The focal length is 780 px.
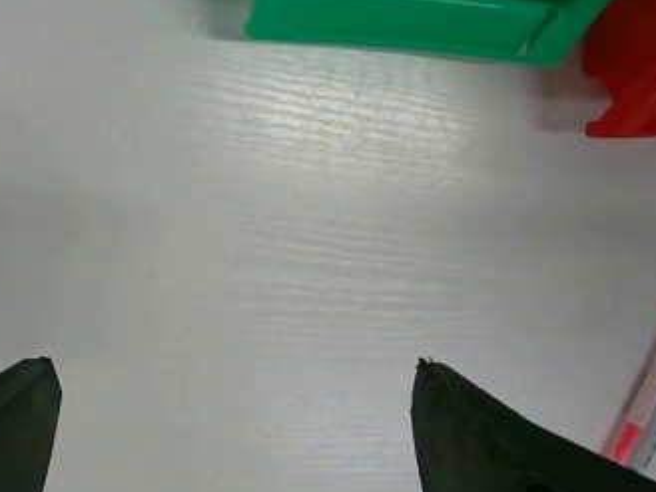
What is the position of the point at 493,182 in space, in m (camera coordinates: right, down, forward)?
(0.070, -0.027, 0.343)

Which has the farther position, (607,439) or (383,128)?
(607,439)

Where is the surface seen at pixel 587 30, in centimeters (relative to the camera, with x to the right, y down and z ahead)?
(10.0, -8.4, 31.7)

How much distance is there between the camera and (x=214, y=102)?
30.1 centimetres

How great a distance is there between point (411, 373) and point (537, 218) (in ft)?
0.289

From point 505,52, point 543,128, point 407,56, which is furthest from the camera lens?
point 543,128

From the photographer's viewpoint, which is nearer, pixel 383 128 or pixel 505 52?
pixel 505 52

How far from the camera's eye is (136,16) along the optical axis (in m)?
0.286

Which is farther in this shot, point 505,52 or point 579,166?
point 579,166

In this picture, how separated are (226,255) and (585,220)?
163mm

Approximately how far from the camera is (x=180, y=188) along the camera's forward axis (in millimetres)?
303

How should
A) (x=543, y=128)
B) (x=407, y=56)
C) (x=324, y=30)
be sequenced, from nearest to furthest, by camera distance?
1. (x=324, y=30)
2. (x=407, y=56)
3. (x=543, y=128)

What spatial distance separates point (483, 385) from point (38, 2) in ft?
0.811

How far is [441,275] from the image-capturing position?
34.5 centimetres

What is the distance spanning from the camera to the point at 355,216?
12.90 inches

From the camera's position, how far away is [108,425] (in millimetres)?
314

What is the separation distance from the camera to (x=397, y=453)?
1.172ft

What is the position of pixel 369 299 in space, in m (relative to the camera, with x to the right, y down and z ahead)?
(0.017, 0.023, 0.337)

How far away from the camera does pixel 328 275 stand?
329 millimetres

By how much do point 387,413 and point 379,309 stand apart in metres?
0.049

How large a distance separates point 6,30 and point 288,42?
10.1cm

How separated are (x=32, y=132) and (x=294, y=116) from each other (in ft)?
0.328

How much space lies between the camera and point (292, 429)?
0.339 m
